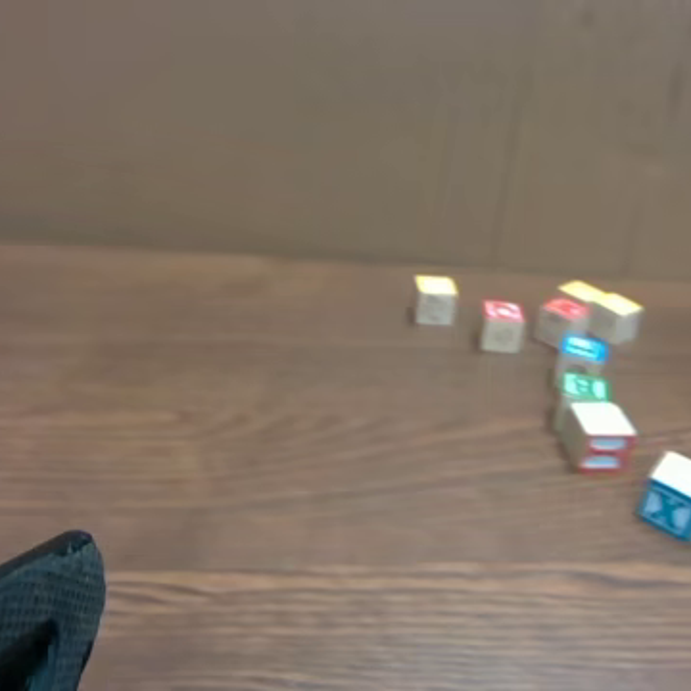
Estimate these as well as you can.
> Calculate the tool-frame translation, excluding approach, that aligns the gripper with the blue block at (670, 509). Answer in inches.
right by 5.3 inches, then down by 6.0 inches
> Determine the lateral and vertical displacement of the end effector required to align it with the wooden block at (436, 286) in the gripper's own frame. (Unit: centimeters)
right by 1.3 centimeters, then down by 10.5 centimeters
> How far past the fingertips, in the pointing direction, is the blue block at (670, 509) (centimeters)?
19.0 centimeters
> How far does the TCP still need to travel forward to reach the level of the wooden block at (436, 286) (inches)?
15.8 inches
